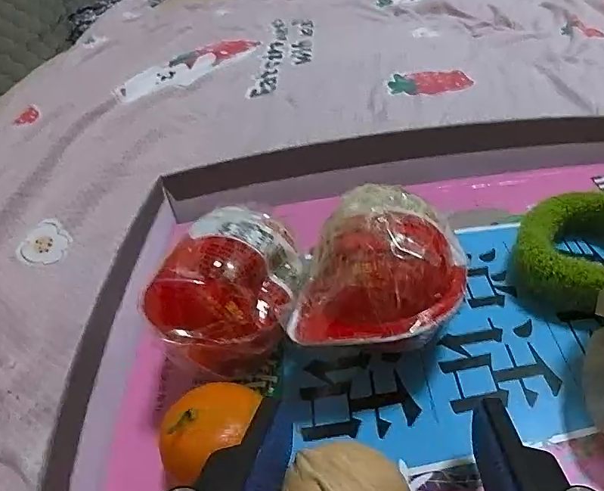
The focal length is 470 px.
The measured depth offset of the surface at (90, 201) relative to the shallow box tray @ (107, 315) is 0.114 meters.
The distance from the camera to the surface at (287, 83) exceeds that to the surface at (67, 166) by 0.059 meters.
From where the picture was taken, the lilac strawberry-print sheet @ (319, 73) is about 0.413 meters away.
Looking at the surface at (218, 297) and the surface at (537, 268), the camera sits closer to the surface at (218, 297).
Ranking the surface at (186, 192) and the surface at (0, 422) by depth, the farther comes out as the surface at (186, 192).
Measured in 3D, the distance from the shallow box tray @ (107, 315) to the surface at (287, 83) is 0.288 meters.
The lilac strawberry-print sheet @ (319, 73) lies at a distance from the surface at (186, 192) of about 0.214 meters.
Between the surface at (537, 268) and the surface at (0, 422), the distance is 0.247 meters.
